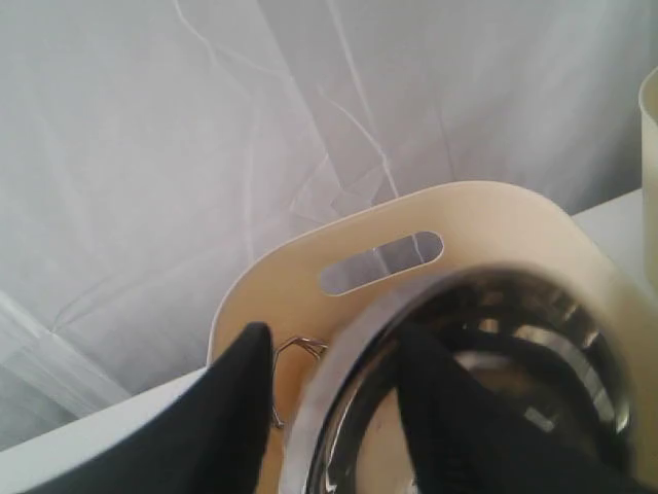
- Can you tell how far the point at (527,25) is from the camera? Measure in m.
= 0.368
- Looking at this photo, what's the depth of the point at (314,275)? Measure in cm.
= 29.4
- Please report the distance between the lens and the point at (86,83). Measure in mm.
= 327
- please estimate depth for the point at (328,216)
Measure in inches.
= 17.0
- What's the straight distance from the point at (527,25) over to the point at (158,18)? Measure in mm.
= 254
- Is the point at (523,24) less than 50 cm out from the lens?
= yep
